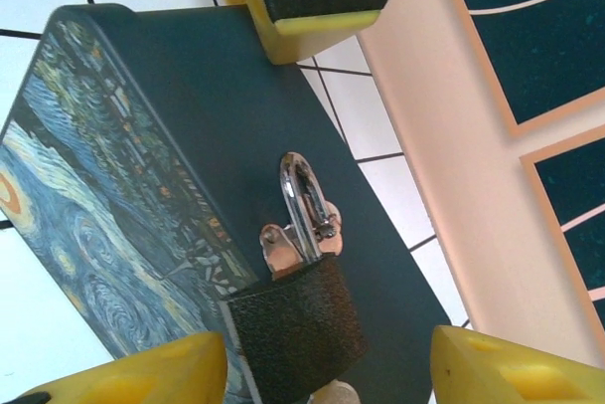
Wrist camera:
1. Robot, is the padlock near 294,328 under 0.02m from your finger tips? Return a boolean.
True
